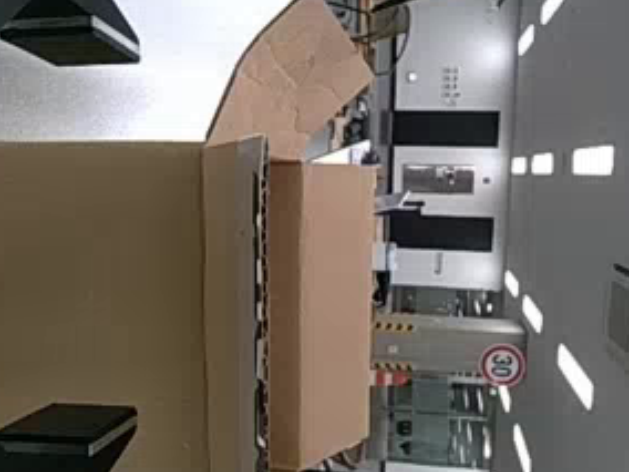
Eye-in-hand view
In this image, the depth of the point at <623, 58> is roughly 13.7 feet.
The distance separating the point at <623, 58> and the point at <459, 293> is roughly 18.8 feet.
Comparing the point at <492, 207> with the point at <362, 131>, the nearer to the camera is the point at <362, 131>.
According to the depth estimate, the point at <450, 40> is 29.9 feet from the camera.
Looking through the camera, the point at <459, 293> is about 30.1 feet away.
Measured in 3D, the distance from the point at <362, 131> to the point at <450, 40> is 15.4 feet.
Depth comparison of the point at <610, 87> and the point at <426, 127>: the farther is the point at <426, 127>.
